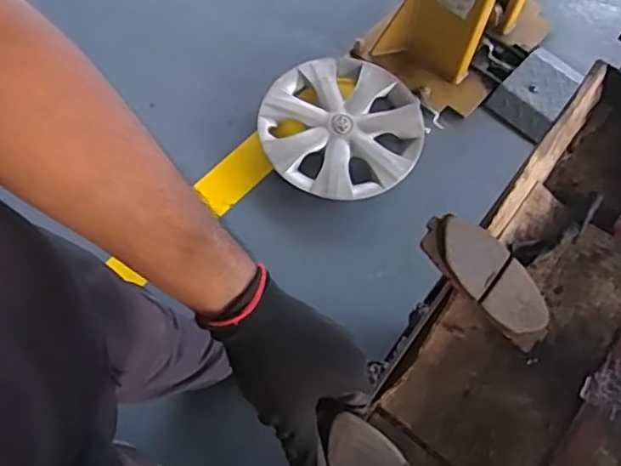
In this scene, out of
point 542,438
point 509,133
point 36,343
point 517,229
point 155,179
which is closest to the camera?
point 36,343

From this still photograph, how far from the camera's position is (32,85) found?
1.046 ft

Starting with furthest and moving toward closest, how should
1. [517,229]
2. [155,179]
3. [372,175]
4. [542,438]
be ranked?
1. [372,175]
2. [517,229]
3. [542,438]
4. [155,179]

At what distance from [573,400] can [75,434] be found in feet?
1.27

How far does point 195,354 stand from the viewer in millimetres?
1065

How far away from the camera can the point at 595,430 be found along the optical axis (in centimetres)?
49.5

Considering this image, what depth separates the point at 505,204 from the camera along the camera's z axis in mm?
530

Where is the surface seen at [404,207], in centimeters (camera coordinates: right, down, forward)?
(22.7, -6.2, 145.9)

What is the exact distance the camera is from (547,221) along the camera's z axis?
573 mm

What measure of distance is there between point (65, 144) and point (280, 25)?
1479 millimetres

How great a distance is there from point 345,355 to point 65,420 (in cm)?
18.1

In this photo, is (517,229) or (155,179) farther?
(517,229)

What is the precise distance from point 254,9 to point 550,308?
1.44 meters

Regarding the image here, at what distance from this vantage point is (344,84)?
162.1 centimetres

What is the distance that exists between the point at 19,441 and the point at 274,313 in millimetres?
164

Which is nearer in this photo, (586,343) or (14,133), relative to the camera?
(14,133)

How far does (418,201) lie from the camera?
4.812 feet

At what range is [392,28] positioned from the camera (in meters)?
1.65

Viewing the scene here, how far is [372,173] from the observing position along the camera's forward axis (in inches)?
58.56

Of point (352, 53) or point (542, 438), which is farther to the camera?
point (352, 53)

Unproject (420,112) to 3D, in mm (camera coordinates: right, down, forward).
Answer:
(285, -313, 1577)

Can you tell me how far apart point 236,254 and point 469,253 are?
206mm

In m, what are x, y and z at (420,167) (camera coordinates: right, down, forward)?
(0.278, -0.165, 1.540)
